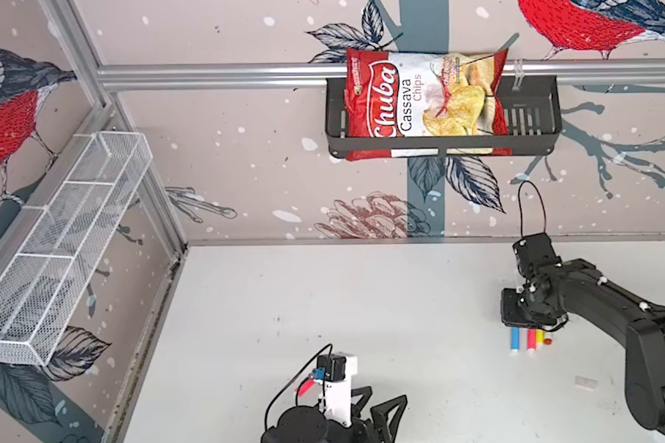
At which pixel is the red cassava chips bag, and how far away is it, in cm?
(404, 106), 89.6 cm
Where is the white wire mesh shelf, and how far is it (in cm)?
(75, 215), 84.8 cm
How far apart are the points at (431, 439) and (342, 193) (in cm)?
57.4
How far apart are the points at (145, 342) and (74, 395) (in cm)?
23.6
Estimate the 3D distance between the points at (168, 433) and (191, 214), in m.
0.51
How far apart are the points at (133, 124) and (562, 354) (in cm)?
95.2
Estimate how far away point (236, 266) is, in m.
1.20
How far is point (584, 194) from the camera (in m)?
1.19
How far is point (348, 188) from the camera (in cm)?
118.5
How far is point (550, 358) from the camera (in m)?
1.03
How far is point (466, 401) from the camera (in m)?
0.98
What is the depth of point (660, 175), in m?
1.15
